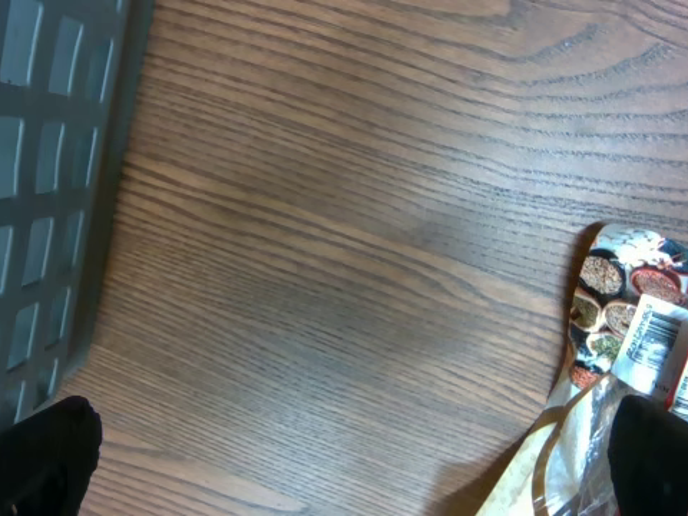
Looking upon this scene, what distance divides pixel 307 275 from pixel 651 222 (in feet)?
0.553

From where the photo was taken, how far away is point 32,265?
0.614ft

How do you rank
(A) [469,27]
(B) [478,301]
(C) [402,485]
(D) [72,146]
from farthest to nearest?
1. (C) [402,485]
2. (B) [478,301]
3. (A) [469,27]
4. (D) [72,146]

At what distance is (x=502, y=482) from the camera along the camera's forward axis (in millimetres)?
247

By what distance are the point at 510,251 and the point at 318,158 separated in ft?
0.346

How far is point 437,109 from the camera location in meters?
0.221

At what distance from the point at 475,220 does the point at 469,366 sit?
7.6 cm

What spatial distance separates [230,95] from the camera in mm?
232

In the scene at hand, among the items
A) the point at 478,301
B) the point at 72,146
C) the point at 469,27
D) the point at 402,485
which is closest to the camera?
the point at 72,146

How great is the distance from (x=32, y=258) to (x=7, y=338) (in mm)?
33

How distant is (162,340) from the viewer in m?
0.260

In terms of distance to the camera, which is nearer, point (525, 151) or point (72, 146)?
point (72, 146)

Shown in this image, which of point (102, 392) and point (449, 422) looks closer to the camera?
point (449, 422)

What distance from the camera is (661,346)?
0.199 m

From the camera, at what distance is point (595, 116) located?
214mm

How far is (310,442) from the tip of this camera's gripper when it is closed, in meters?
0.180

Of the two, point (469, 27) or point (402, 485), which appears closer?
point (469, 27)

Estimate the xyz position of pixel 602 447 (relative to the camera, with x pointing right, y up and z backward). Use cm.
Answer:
(4.2, -3.1, -7.5)

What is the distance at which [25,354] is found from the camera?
201 mm

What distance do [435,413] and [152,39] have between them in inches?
9.49

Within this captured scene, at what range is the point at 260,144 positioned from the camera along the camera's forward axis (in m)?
0.234

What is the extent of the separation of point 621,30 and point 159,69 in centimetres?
21.9

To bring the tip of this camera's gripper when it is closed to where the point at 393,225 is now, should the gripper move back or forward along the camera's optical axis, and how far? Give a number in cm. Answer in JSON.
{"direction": "forward", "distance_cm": 13.8}

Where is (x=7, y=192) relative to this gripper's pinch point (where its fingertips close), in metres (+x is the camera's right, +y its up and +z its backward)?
(-0.119, 0.057, -0.069)

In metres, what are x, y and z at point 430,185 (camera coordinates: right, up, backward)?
(0.042, 0.035, -0.228)

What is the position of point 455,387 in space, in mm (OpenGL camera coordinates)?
(58, -68, -245)

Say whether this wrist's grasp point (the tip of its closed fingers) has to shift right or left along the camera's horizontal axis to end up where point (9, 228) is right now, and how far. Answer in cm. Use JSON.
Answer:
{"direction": "left", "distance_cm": 12.1}
